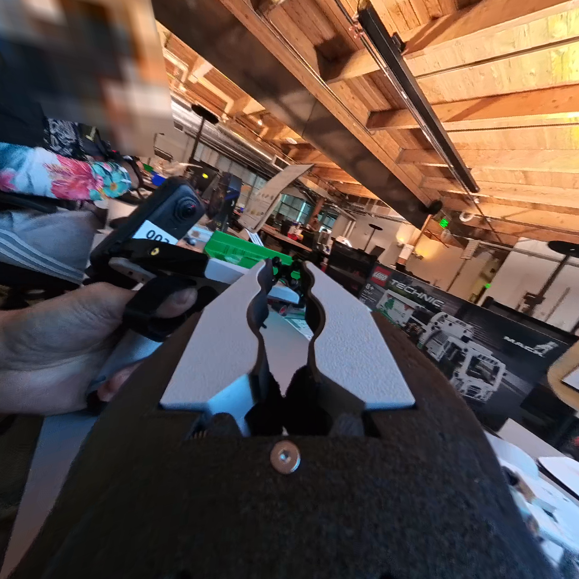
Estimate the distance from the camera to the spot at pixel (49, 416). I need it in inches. 6.6
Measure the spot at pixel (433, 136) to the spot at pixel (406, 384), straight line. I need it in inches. 189.6
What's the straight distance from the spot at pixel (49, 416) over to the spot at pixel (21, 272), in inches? 32.2
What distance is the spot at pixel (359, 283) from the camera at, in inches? 69.0
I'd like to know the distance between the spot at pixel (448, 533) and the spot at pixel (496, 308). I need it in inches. 57.3
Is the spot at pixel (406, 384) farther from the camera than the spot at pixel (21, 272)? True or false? false
